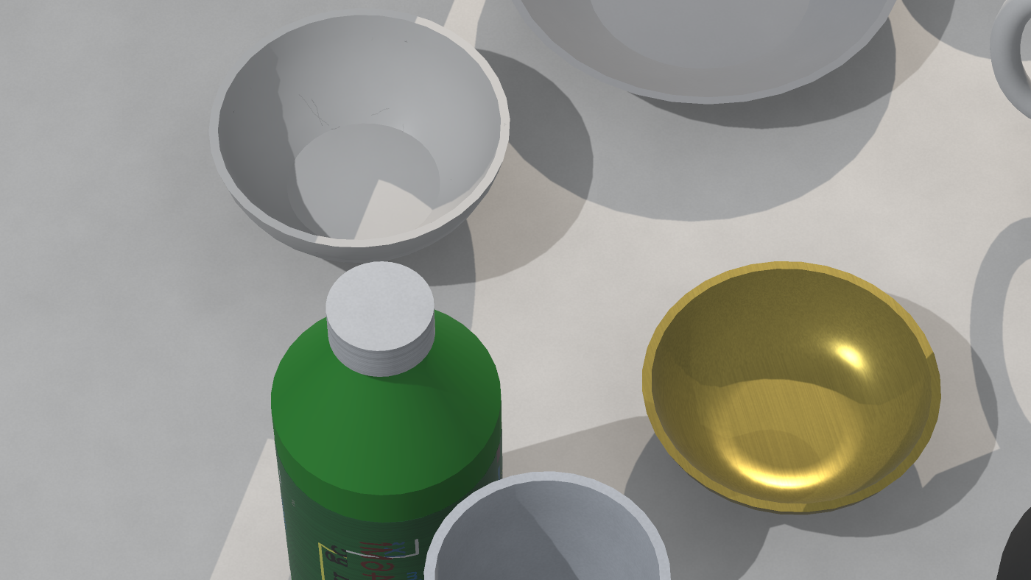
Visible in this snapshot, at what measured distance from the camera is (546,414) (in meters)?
1.075

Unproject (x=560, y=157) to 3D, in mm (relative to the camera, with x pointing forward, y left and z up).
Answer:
(1134, -15, 45)

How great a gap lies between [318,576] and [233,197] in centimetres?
15.2

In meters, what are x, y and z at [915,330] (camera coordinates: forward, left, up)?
(1.063, -0.128, -0.013)

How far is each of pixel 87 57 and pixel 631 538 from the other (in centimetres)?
33.0

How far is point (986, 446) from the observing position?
1068 mm

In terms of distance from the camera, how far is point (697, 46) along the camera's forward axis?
1157 millimetres

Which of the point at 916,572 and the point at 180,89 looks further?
the point at 180,89

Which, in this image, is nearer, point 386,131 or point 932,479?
point 932,479

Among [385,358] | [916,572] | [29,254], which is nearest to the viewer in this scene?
[385,358]

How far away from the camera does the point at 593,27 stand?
3.799 ft

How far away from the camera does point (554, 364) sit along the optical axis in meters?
1.086

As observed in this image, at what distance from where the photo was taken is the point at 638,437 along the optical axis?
3.511 ft

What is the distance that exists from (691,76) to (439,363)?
248 mm

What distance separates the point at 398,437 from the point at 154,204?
0.226m

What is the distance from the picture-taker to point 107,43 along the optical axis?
116.3cm

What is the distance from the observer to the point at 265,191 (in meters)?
1.114
